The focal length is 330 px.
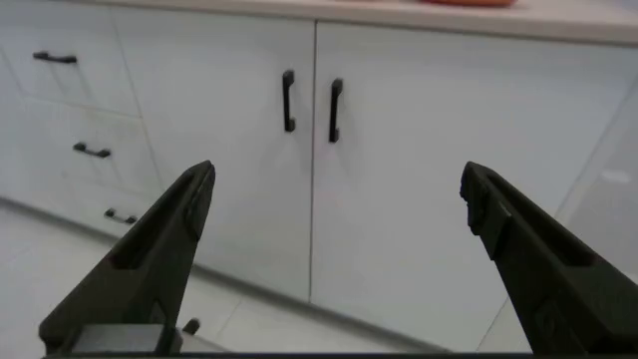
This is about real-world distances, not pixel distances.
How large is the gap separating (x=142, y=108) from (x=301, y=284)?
0.530m

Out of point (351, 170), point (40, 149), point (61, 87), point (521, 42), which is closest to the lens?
point (521, 42)

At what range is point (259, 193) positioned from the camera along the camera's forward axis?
0.675 meters

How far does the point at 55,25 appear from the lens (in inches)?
24.92

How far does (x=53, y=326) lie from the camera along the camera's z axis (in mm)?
63

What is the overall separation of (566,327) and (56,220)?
4.946 ft

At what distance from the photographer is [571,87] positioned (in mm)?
384

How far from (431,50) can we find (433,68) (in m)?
0.023

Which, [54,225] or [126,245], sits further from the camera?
[54,225]

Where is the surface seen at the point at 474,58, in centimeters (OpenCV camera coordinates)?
(20.3, -15.6, 40.5)

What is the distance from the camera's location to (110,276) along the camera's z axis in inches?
2.94

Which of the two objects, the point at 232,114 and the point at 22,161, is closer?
the point at 232,114

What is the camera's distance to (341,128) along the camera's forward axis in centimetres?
52.7

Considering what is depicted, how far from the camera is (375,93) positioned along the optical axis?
47.6 cm

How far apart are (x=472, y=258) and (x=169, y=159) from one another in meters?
0.644

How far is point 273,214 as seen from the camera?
0.695 m

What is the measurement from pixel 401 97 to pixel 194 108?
38.3 centimetres

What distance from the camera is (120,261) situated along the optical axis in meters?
0.080

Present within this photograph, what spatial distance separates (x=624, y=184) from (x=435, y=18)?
327 millimetres

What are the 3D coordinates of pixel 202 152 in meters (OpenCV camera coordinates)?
(-0.229, -0.061, 0.671)

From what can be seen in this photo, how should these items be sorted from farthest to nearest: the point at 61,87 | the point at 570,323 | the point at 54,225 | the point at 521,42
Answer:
the point at 54,225 > the point at 61,87 > the point at 521,42 > the point at 570,323

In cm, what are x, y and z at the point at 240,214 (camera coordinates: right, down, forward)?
(-16.5, 7.5, 73.1)

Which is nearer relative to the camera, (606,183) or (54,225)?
(606,183)
